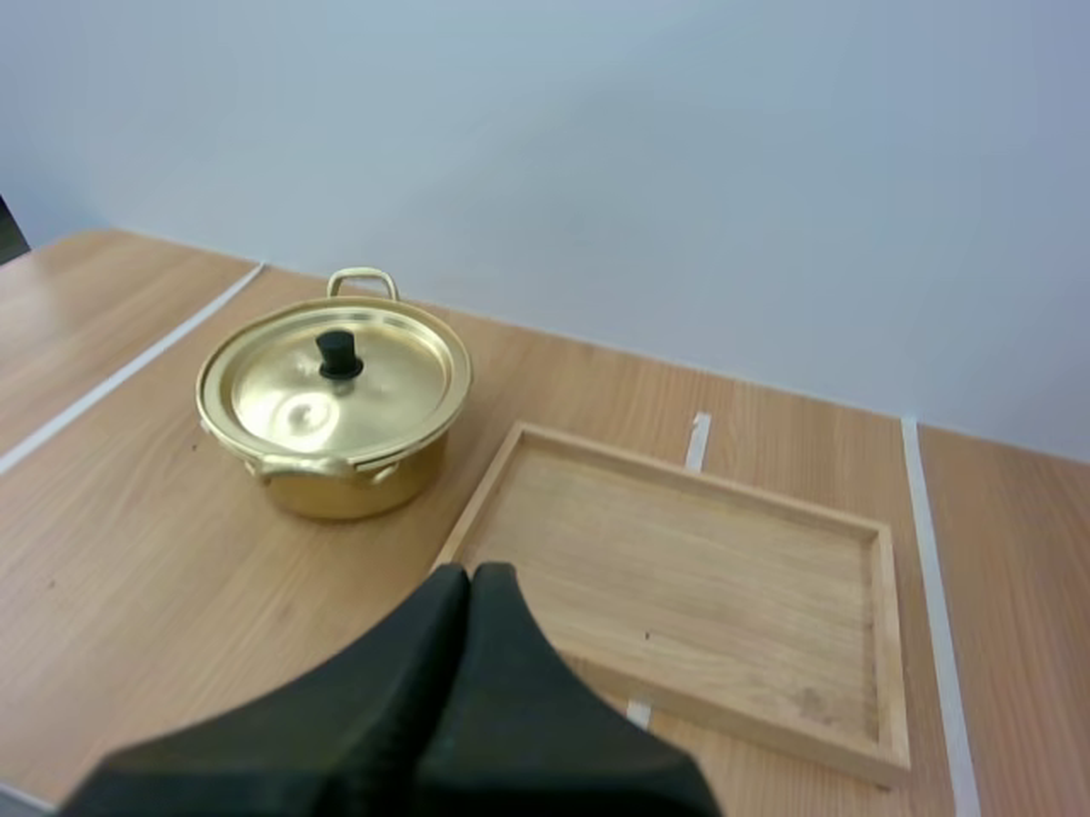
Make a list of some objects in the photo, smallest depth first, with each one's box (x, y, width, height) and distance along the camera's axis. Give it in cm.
1. wooden tray: [438, 424, 471, 362]; 38.3 cm
2. gold metal pot: [196, 267, 276, 252]; 40.0 cm

